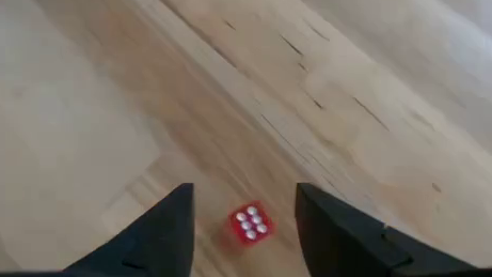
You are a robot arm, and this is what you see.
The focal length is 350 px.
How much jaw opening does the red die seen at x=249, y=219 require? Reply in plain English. Edge to edge, the red die seen at x=249, y=219 spans 1.4 cm.
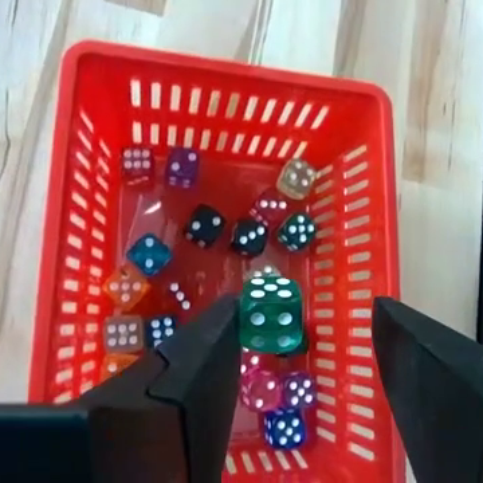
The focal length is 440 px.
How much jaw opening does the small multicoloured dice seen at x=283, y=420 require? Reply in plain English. Edge to edge, the small multicoloured dice seen at x=283, y=420 spans 1.7 cm.
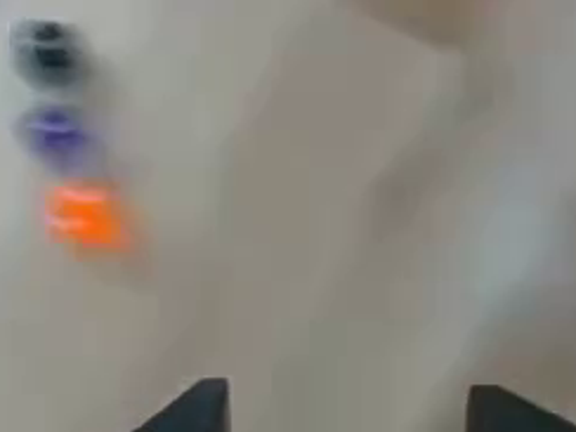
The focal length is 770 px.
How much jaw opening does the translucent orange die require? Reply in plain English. Edge to edge, the translucent orange die spans 2.3 cm.
